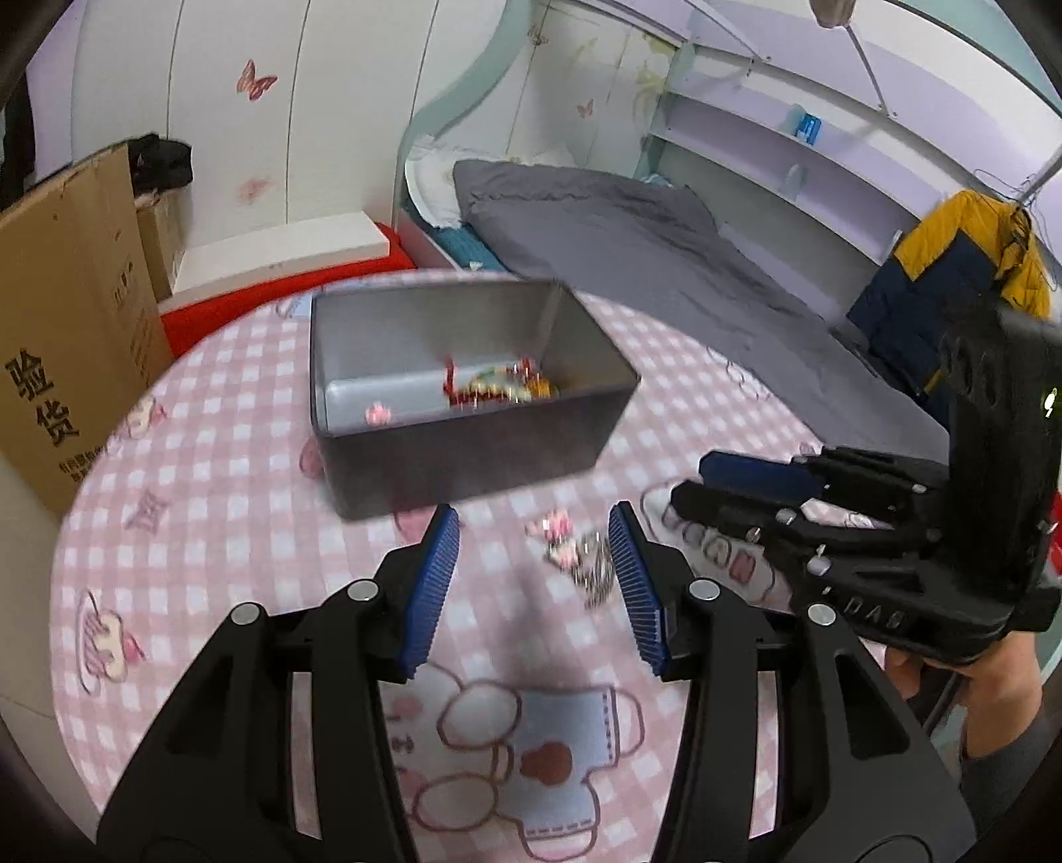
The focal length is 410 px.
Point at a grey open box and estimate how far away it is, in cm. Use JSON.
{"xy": [478, 457], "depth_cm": 17.2}
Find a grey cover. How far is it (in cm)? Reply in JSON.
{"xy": [664, 245], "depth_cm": 110.5}
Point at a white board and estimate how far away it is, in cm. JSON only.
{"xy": [286, 255], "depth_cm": 89.2}
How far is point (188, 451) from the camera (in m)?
0.166
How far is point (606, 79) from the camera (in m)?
1.238
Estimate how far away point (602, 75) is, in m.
1.212
